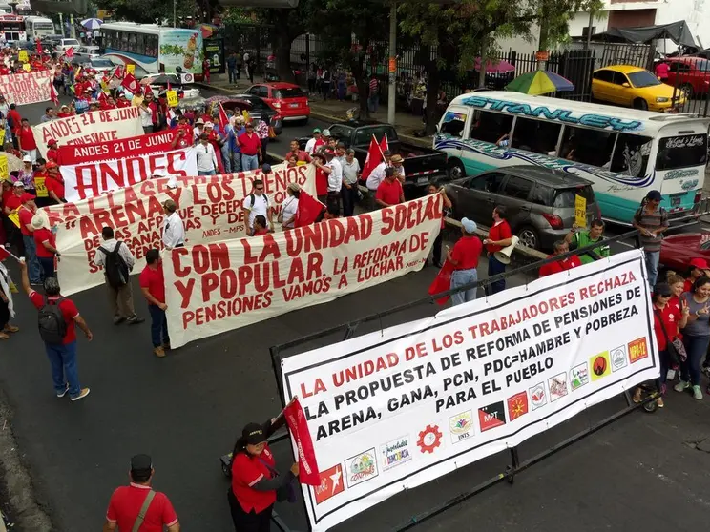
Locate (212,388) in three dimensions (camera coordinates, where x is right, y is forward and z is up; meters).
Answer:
(-1.74, 8.54, -1.49)

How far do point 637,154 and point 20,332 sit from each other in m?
11.5

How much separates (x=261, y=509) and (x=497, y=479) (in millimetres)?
2485

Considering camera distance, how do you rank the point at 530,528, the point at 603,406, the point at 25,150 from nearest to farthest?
the point at 530,528 → the point at 603,406 → the point at 25,150

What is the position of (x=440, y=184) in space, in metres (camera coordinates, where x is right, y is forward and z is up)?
(1.93, 16.29, 1.86)

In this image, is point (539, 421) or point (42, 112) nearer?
point (539, 421)

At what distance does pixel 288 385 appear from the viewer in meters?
5.16

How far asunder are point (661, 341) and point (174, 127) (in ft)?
49.2

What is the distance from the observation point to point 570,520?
6392mm

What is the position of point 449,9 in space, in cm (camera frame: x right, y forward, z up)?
(284, 2153, 774)

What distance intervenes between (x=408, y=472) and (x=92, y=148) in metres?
12.6

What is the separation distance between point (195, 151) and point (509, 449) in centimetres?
991

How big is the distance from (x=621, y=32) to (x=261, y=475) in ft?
122

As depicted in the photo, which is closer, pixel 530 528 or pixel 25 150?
pixel 530 528

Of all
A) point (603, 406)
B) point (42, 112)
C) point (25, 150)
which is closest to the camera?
point (603, 406)

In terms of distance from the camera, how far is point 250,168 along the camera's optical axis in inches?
675

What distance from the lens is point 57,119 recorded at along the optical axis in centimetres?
1730

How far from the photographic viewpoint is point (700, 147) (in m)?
14.4

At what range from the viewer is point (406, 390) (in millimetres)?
5868

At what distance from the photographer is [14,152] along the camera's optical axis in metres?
14.2

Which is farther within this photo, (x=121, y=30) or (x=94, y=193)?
(x=121, y=30)

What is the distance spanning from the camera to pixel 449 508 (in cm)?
646

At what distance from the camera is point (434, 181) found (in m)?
15.8
